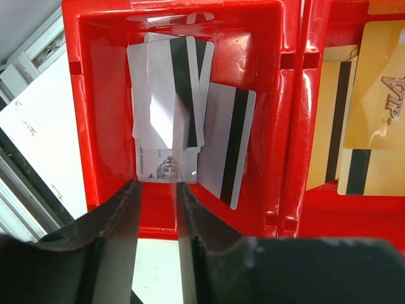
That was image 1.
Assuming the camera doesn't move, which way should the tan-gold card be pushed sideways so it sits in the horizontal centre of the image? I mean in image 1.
Left

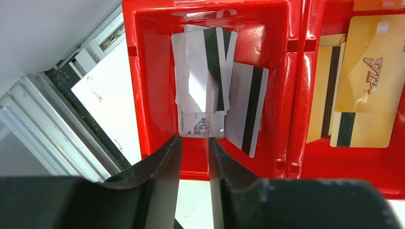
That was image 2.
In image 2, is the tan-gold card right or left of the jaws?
Right

